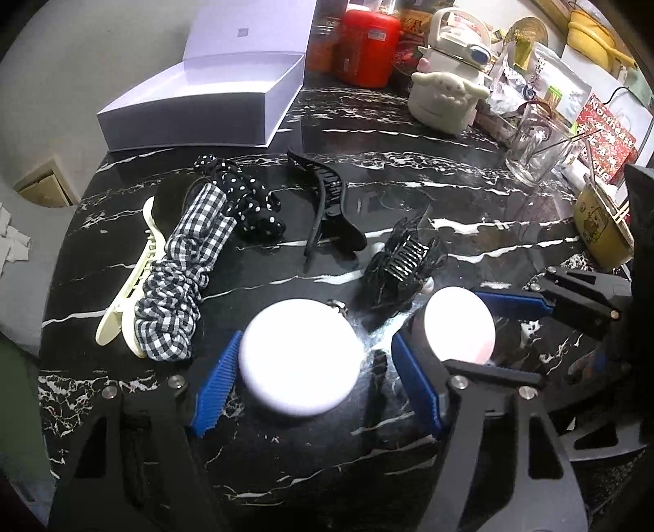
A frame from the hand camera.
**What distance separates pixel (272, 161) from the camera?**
8.4 inches

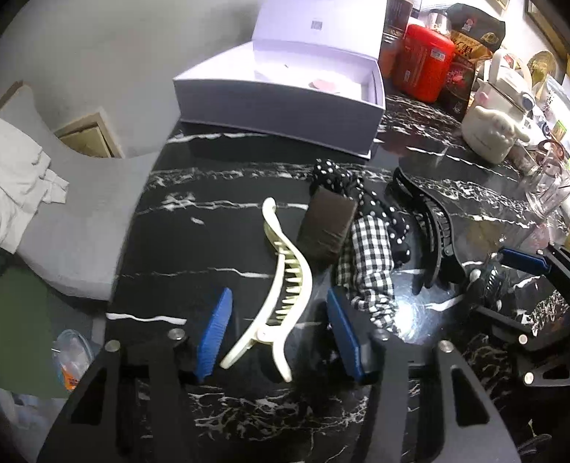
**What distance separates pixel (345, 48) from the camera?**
11.0 inches

